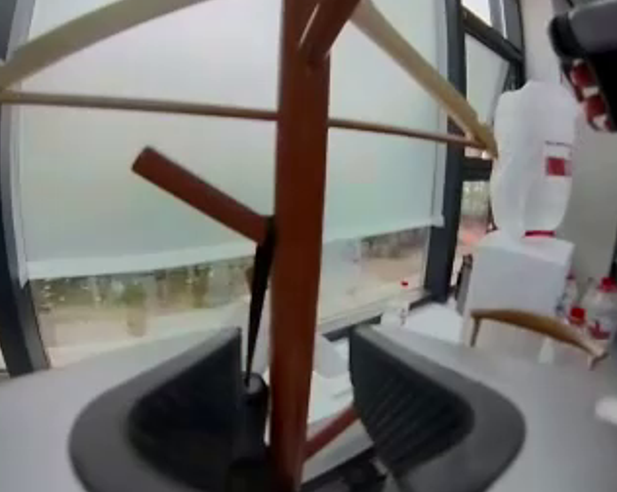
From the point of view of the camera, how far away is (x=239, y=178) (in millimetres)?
869

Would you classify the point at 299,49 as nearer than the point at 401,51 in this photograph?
Yes

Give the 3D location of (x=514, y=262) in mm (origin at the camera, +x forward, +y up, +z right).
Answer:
(810, -72, 617)

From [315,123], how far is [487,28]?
1.94m

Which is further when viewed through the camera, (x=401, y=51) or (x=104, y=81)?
(x=104, y=81)

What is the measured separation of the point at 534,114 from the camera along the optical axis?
69.7 centimetres

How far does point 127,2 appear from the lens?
11.9cm

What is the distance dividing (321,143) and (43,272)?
87.8cm

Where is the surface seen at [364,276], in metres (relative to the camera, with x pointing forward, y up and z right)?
(1.350, -0.140, 0.252)

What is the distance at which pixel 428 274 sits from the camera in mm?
1538

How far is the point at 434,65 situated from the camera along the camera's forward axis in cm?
119.0

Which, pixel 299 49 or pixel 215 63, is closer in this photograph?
pixel 299 49

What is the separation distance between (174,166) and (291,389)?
0.17 meters

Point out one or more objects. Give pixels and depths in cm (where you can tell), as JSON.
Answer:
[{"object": "umbrella", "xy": [258, 428]}, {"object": "coat stand", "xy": [297, 153], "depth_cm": 15.9}, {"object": "black strap", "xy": [260, 289]}, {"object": "slanting peg", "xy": [198, 198], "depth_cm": 14.9}]

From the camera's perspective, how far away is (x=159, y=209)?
77.5 centimetres

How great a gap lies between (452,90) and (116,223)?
83.4 cm

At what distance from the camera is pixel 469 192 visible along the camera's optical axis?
1.62 metres

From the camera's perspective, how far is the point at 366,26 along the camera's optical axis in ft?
0.59
